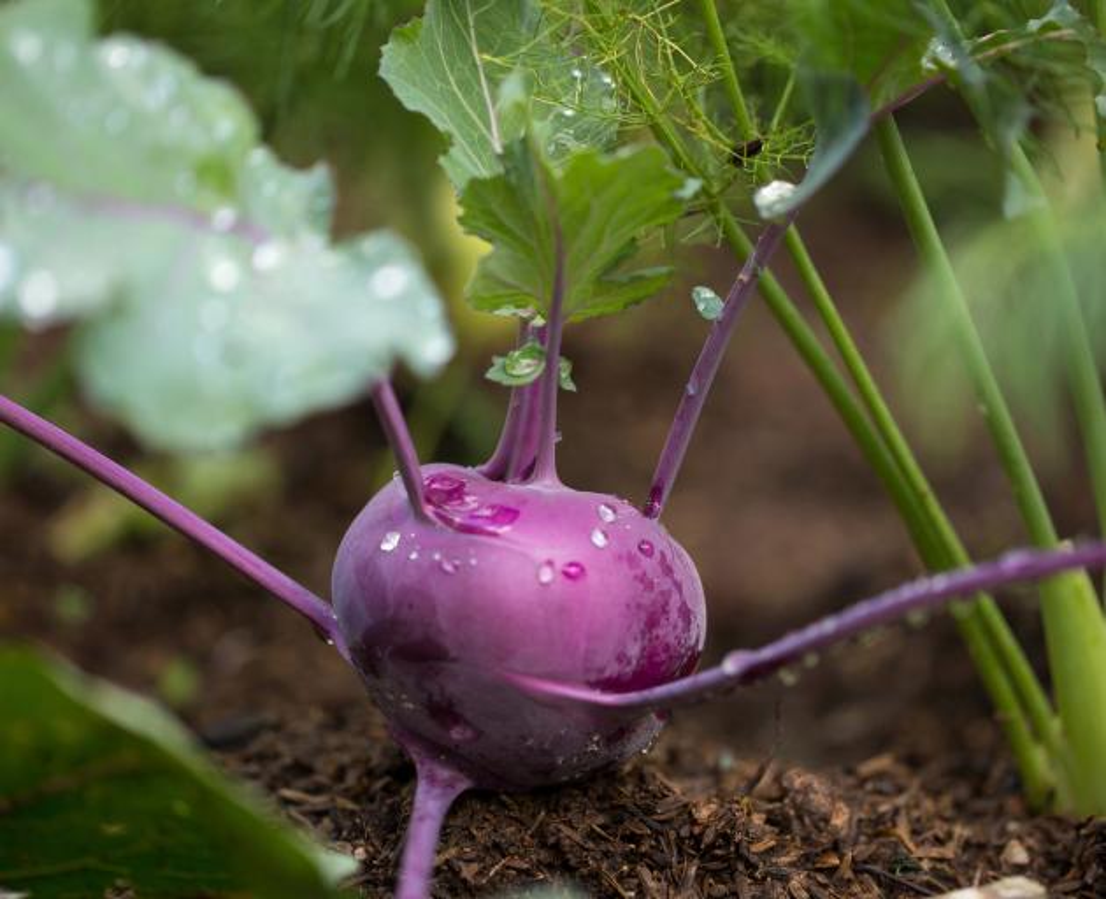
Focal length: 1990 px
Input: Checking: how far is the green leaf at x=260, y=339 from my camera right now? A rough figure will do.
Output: About 34 cm
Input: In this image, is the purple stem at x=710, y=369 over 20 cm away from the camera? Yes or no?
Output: Yes
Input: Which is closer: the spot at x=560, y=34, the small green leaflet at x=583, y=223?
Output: The small green leaflet at x=583, y=223
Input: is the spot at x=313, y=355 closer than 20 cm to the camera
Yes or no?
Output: No
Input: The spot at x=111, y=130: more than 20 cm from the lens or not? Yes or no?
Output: Yes
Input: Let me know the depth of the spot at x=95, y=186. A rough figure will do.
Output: About 35 cm
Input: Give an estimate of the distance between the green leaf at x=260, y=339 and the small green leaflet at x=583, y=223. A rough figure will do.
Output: About 8 cm
